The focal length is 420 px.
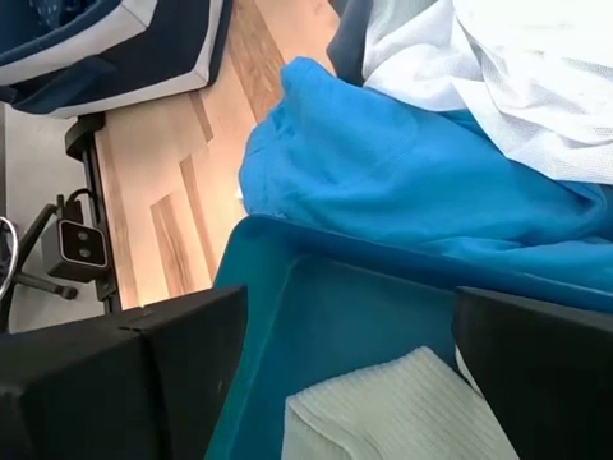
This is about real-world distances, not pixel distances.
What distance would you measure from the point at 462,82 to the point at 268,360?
0.218 metres

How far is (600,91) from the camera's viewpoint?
7.26 inches

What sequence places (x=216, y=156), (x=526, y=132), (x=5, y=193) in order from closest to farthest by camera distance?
(x=526, y=132)
(x=216, y=156)
(x=5, y=193)

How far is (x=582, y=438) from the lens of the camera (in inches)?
2.70

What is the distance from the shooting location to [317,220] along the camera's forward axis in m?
0.264

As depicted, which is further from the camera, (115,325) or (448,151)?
(448,151)

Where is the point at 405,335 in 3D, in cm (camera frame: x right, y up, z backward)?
(6.2, -6.6, -25.7)

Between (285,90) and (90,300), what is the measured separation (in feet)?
5.275

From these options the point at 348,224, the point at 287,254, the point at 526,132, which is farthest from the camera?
the point at 287,254

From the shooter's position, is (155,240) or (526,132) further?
(155,240)

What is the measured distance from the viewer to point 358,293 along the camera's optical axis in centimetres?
27.9

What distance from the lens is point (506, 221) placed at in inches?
8.46

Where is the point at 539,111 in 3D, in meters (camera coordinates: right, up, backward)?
(0.115, 0.058, -0.202)

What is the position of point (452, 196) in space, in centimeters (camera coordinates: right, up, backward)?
(8.1, 1.9, -22.9)

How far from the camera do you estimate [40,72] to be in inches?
13.77

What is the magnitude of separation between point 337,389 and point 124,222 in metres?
0.273

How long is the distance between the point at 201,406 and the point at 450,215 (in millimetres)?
182

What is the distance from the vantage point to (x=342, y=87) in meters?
0.260

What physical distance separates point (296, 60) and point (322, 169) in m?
0.077

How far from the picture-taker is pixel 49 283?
1653mm

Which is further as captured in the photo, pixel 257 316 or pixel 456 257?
pixel 257 316

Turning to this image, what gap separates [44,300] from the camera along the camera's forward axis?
1.727 m

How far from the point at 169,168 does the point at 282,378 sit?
0.231 meters
